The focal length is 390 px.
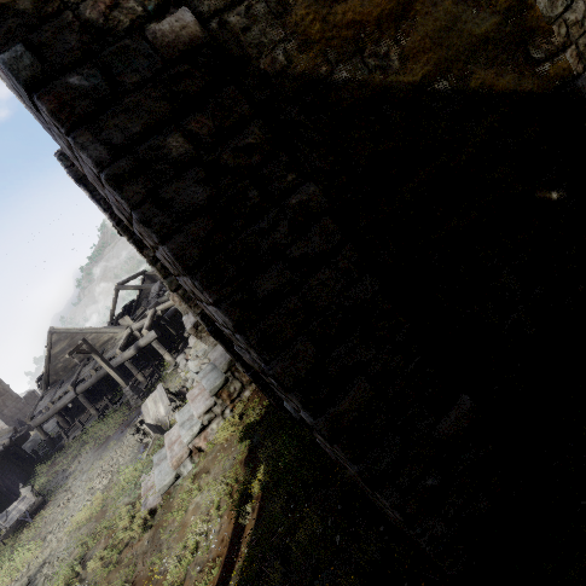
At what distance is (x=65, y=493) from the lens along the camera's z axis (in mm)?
17247

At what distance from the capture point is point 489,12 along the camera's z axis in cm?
433

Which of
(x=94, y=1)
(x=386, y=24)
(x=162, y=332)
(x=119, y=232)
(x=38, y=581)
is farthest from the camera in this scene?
(x=162, y=332)

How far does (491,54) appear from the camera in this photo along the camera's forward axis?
14.3 ft

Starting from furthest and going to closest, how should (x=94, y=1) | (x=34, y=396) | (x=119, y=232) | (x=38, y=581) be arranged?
(x=34, y=396) → (x=38, y=581) → (x=119, y=232) → (x=94, y=1)

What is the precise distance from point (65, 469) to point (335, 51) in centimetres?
2421

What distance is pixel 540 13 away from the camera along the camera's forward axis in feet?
13.9

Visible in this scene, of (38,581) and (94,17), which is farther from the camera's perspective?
(38,581)

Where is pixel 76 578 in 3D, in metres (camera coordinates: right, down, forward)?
(-6.06, 7.96, 10.70)

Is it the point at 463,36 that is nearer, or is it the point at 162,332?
the point at 463,36

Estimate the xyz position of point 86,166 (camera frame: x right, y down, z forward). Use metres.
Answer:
(-1.72, -1.05, 3.16)

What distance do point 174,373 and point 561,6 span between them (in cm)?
2204

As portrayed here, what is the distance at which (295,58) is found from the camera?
141 inches

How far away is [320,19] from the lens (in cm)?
363

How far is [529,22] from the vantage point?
435cm

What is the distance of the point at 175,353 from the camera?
25.2m

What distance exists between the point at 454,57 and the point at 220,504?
9666mm

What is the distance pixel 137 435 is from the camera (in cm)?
1595

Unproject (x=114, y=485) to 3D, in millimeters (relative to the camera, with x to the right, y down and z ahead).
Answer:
(-6634, 7088, 14154)

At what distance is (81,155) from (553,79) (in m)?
5.14

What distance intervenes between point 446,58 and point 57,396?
93.2ft

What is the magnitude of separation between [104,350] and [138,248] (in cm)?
2106

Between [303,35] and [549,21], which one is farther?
[549,21]
